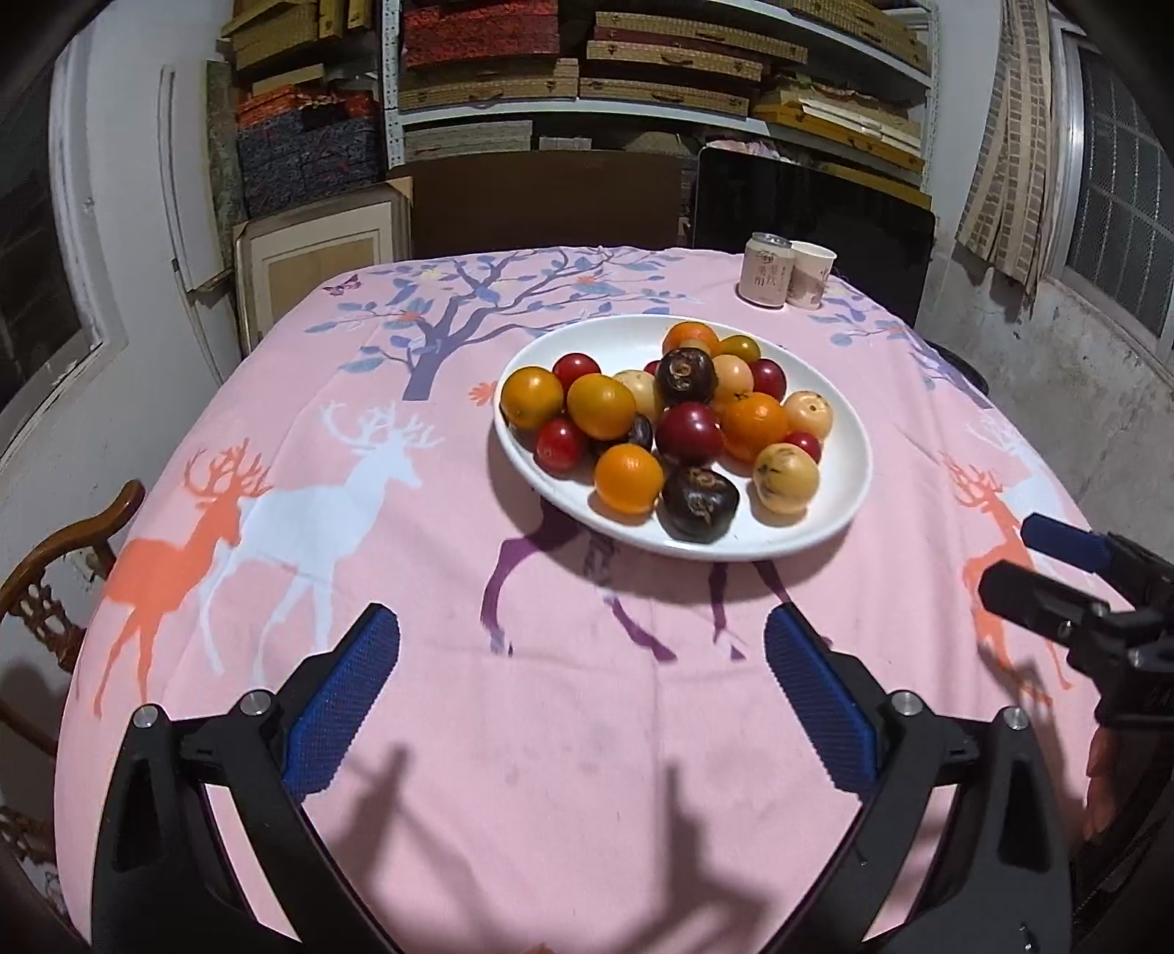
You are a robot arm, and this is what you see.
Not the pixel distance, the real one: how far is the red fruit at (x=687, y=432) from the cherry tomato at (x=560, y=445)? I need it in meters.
0.07 m
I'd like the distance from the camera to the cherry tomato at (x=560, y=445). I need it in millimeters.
253 mm
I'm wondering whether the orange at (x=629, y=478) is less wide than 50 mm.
yes
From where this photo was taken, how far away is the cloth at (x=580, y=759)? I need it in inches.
6 in
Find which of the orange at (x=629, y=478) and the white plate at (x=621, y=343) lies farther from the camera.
the white plate
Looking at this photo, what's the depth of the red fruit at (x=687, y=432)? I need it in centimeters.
25 cm
